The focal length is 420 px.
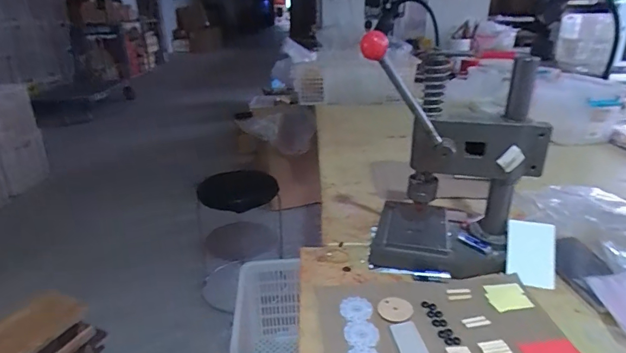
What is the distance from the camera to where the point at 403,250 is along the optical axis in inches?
24.19

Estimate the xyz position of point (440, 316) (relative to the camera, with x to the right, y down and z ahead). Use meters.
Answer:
(0.156, 0.172, 0.510)

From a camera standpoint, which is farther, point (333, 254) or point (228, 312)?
point (228, 312)

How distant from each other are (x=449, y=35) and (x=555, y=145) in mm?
1759

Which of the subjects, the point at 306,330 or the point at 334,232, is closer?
the point at 306,330

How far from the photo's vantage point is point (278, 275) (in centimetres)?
137.9

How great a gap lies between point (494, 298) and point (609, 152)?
0.826 metres

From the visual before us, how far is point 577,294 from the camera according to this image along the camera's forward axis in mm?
550

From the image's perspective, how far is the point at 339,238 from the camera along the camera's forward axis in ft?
2.260

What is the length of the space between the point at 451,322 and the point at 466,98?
3.989 feet

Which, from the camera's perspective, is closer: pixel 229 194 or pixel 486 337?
pixel 486 337

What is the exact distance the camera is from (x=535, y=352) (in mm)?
458

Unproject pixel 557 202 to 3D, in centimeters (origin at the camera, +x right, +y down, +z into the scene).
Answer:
(38.1, 4.0, 64.7)

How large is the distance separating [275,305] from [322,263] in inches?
34.00

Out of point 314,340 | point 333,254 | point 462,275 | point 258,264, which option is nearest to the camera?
point 314,340

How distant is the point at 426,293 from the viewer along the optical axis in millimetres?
550

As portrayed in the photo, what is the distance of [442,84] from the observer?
57.0 centimetres

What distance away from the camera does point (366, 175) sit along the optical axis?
0.947 meters

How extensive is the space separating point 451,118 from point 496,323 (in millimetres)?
270

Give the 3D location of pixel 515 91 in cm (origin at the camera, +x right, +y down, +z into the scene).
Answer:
(26.8, -11.2, 54.9)

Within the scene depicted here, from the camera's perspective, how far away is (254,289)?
4.468 ft

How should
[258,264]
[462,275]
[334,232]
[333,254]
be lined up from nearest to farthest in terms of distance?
[462,275] → [333,254] → [334,232] → [258,264]

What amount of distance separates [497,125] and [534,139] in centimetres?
5.1
